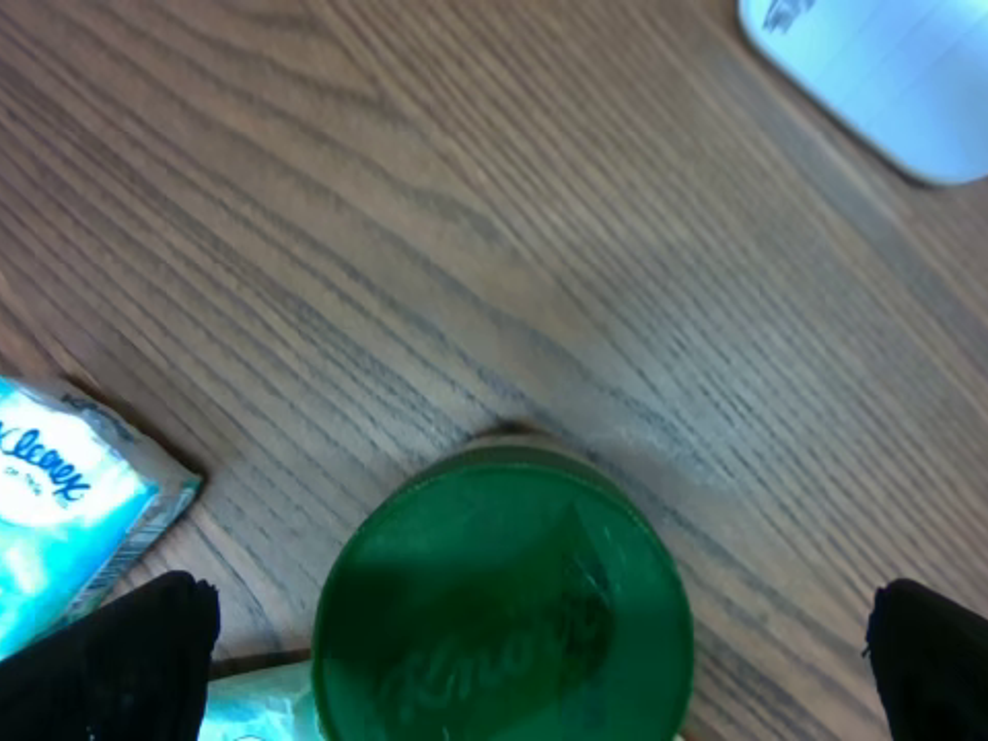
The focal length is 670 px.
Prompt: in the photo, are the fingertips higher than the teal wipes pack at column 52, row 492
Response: no

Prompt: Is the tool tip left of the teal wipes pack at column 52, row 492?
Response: no

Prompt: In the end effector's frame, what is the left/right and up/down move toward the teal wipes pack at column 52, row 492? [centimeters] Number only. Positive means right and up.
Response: (-12.6, -2.6)

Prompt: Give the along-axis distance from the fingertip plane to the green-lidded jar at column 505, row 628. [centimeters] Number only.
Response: 1.3

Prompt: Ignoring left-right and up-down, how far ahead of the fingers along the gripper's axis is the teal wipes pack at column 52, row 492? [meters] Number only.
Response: 0.064

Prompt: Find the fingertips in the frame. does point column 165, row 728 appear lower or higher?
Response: lower

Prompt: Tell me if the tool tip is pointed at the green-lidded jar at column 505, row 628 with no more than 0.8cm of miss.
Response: no

